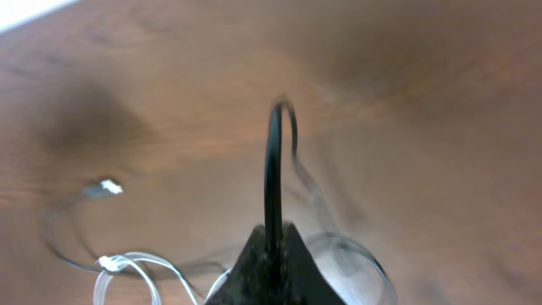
the point at column 222, row 110 depth (from camera) = 0.39m
the point at column 513, row 140 distance from viewpoint = 0.29m
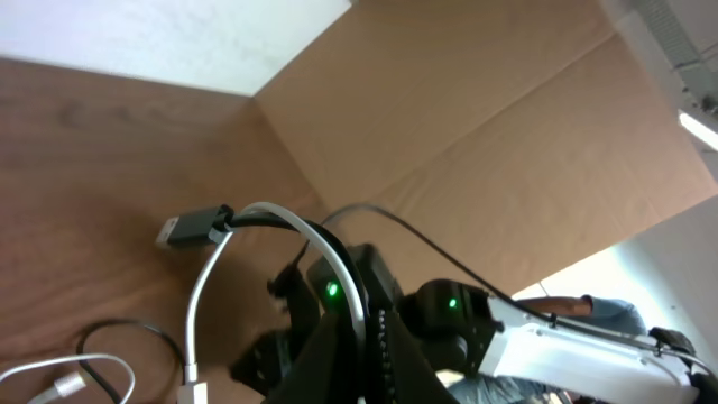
the point at column 645, row 378 depth (from camera) = 0.31m
the point at column 642, row 182 distance from viewpoint = 0.80m
